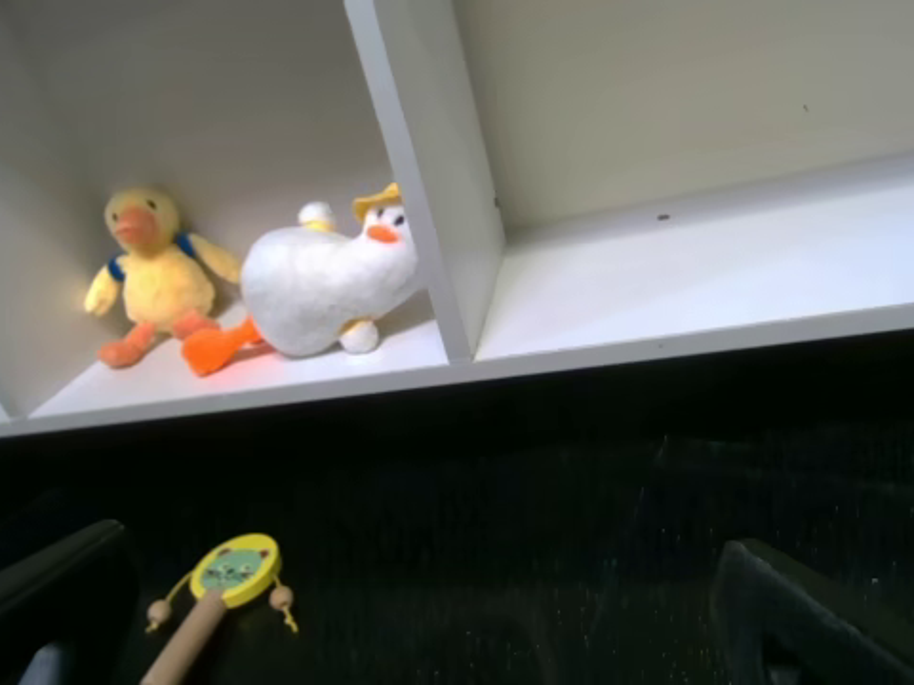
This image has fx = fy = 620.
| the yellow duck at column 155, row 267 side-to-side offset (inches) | 8 to the left |
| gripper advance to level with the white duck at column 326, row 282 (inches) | 8 |
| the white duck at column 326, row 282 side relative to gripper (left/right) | left |
